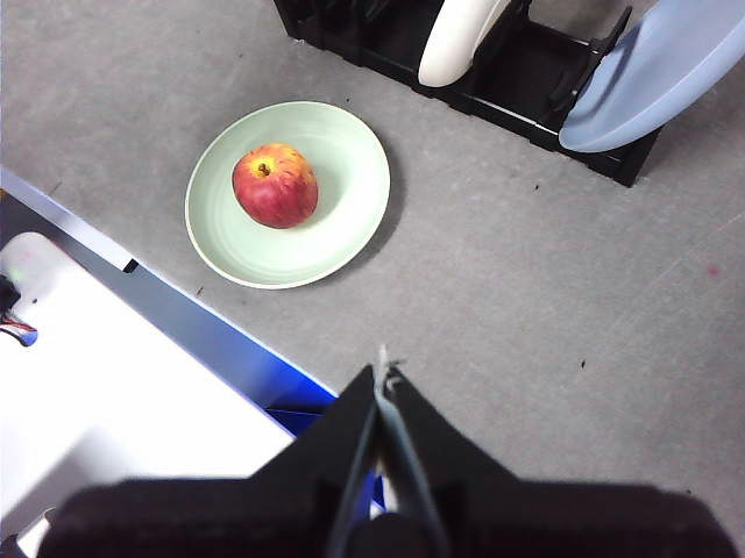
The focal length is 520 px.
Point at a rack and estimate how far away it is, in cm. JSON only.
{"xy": [526, 78], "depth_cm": 52.0}
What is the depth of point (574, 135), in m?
0.44
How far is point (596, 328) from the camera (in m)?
0.43
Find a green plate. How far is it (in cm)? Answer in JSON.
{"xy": [254, 255], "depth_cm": 49.7}
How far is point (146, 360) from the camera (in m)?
0.48
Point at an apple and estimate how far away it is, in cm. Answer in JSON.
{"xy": [275, 186], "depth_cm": 44.6}
